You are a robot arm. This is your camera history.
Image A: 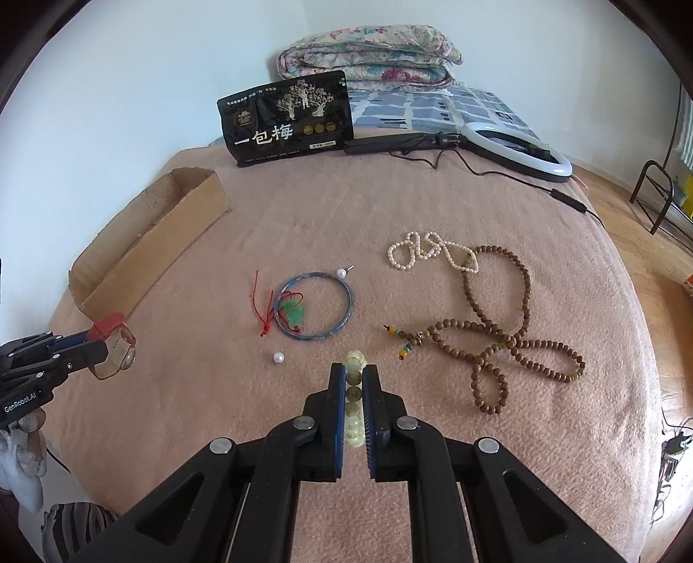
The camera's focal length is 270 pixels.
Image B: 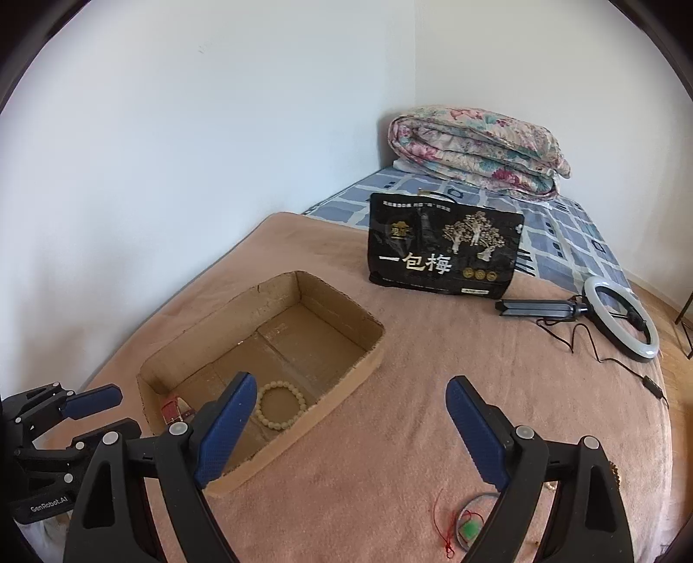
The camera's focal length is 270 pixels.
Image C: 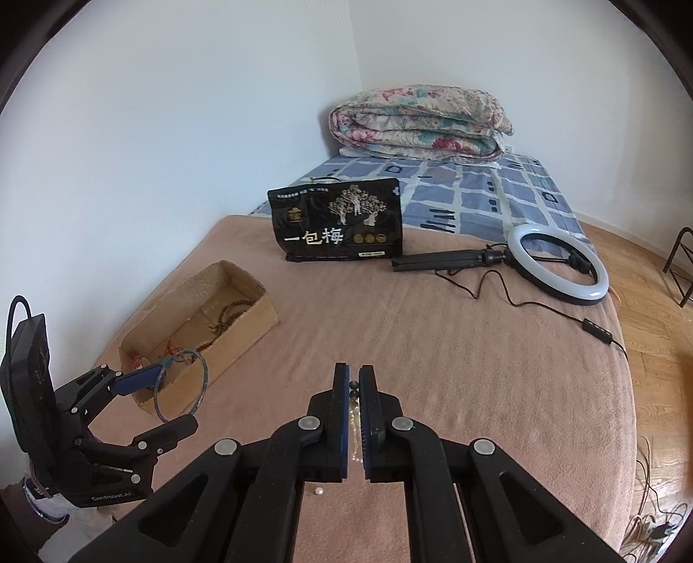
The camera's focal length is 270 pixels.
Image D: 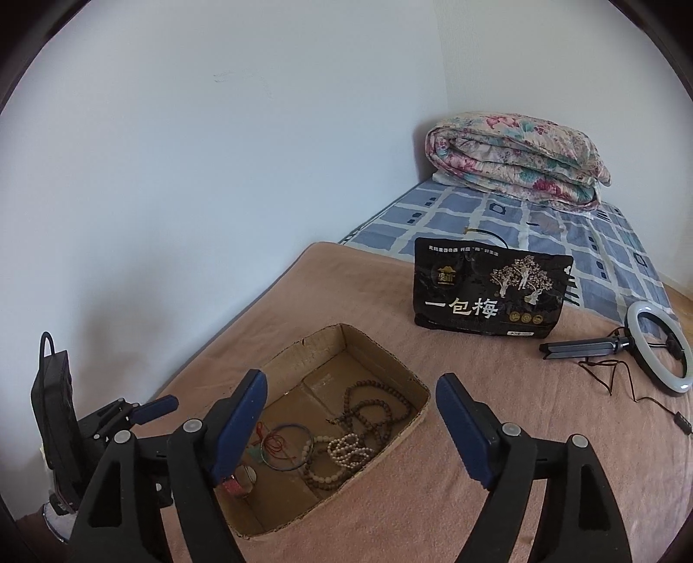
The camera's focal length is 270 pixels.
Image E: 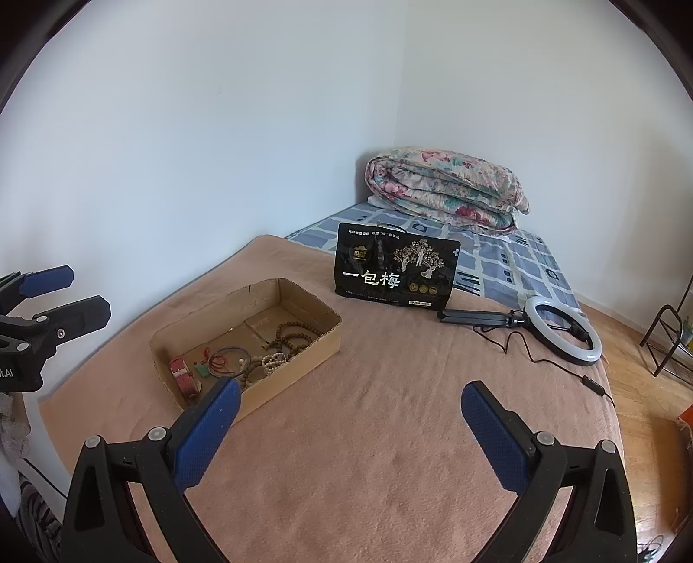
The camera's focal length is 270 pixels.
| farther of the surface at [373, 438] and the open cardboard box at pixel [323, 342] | the open cardboard box at pixel [323, 342] |
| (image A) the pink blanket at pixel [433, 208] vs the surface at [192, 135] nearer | the pink blanket at pixel [433, 208] |
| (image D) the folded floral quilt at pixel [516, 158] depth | 730 millimetres |
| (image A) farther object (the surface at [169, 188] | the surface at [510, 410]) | the surface at [169, 188] |
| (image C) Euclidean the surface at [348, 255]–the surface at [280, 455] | 449 millimetres |
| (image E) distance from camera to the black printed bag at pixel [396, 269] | 512 millimetres |
